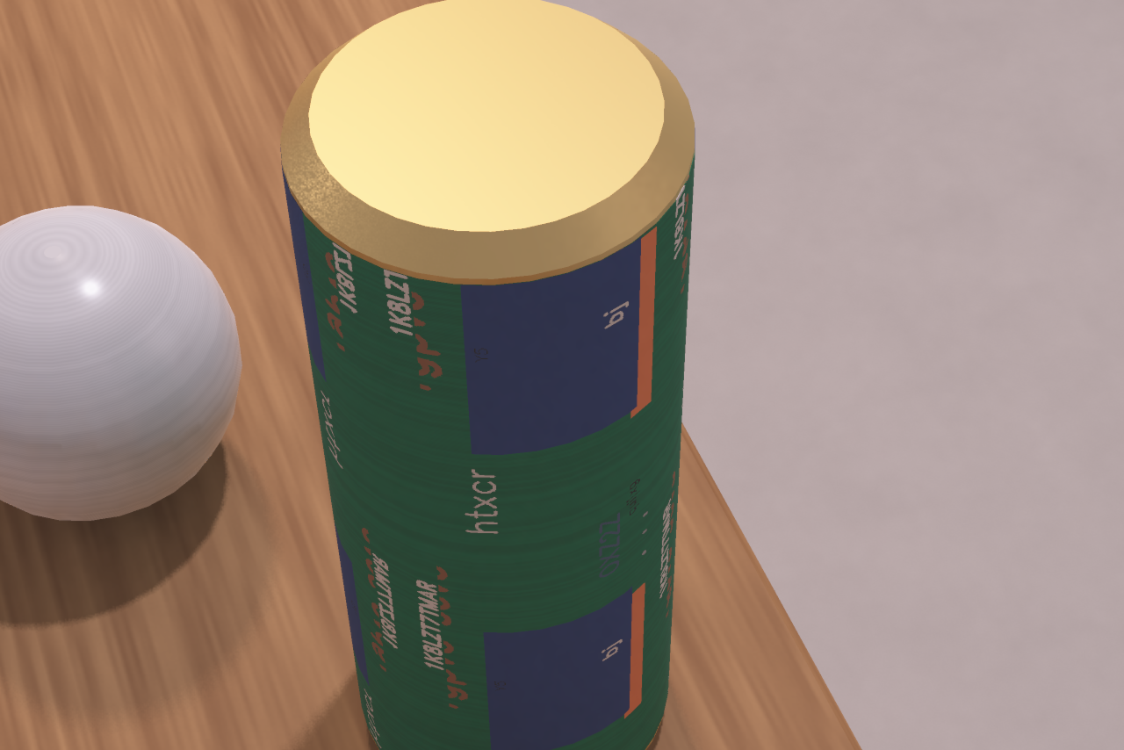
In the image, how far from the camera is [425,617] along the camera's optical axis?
1.009 feet

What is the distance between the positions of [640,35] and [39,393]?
3.638ft

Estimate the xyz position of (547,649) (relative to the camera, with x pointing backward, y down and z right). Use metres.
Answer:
(-0.310, 0.041, -0.002)

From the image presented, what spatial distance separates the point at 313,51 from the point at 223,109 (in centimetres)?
2.7

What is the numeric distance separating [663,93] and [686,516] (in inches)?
5.47

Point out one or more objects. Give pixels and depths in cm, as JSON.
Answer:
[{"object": "ball", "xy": [107, 363], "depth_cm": 35.3}]

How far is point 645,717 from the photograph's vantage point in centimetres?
34.4

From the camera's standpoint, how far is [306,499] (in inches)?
15.55

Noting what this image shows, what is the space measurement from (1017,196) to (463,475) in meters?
1.088

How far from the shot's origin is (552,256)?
252 mm

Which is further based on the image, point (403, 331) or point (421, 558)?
point (421, 558)

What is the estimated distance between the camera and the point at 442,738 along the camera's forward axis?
0.331 m

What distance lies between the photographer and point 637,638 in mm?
323

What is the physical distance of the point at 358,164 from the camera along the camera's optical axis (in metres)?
0.259

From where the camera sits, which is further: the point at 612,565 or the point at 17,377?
the point at 17,377

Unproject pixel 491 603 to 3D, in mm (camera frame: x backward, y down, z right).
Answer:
(-301, 33, -10)

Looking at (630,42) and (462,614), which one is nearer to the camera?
(630,42)

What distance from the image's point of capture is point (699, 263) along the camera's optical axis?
1282 millimetres
